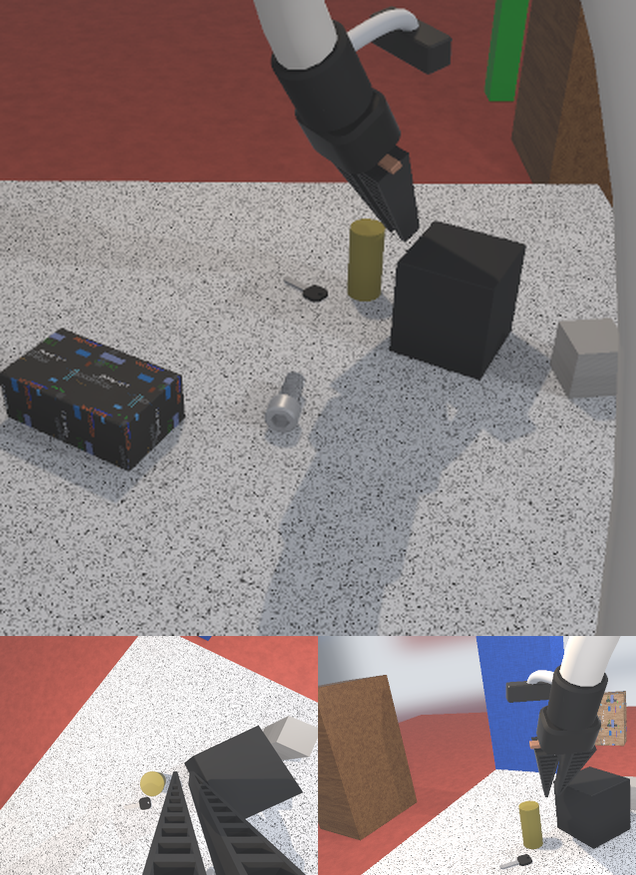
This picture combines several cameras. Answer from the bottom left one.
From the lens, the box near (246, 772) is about one hundred twenty-six millimetres away.
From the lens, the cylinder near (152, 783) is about one hundred fifty-two millimetres away.
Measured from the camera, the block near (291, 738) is one hundred sixty-eight millimetres away.
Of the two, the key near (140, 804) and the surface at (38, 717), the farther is the surface at (38, 717).
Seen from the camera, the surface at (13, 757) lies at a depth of one thousand one hundred twenty-three millimetres.
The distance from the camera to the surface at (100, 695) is two hundred fifty-seven millimetres.
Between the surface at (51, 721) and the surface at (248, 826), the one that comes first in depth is the surface at (248, 826).
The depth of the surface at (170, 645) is two hundred sixty millimetres.
